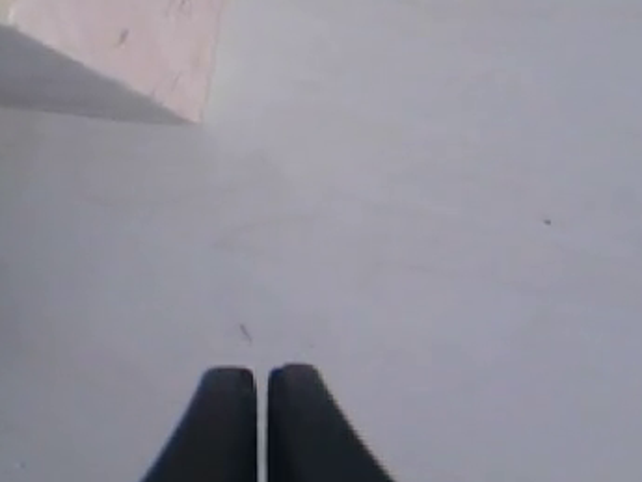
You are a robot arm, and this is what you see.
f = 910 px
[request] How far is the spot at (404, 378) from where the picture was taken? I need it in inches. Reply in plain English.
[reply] The estimated depth of the spot at (404, 378) from the camera is 7.6 in.
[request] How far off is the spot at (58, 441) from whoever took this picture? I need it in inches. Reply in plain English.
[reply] The spot at (58, 441) appears at a camera distance of 8.4 in.
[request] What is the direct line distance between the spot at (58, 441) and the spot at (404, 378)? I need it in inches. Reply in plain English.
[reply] The straight-line distance between the spot at (58, 441) and the spot at (404, 378) is 3.2 in.
